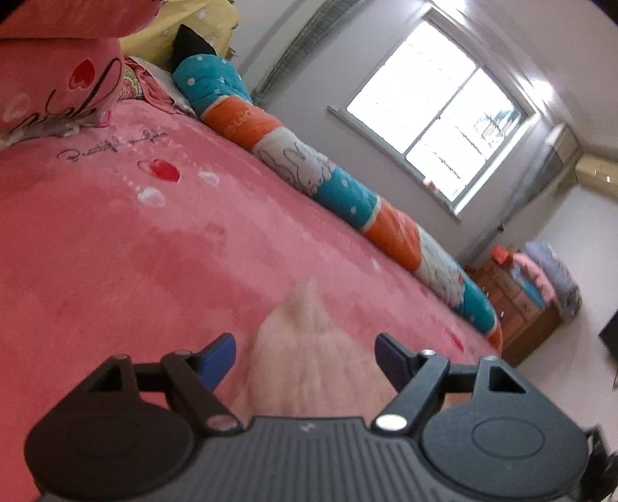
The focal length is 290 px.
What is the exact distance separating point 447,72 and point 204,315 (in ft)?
8.712

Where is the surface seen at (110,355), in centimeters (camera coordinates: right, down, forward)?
(-16.4, 7.1, 18.8)

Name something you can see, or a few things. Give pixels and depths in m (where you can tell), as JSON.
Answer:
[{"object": "beige quilted garment", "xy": [309, 371]}, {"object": "pink bed", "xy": [116, 251], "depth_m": 0.268}]

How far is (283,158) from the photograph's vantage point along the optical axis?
2.890 ft

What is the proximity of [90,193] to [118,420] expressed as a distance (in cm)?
36.6

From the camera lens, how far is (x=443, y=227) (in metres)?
2.288

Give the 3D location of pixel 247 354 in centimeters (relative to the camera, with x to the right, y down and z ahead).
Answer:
(-6.5, 9.2, 29.4)

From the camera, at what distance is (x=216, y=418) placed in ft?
0.200

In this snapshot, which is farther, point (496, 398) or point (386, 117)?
point (386, 117)

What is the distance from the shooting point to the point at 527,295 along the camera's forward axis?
1521mm

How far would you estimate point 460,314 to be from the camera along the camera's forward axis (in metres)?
1.012

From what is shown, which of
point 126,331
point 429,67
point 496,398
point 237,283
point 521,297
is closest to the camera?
point 496,398

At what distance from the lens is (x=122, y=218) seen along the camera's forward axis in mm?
306

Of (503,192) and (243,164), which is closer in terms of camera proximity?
(243,164)

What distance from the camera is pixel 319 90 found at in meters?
1.927

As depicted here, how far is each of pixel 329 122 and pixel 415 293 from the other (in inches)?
68.33

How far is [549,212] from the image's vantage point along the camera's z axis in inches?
75.77

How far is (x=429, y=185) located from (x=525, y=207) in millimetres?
959
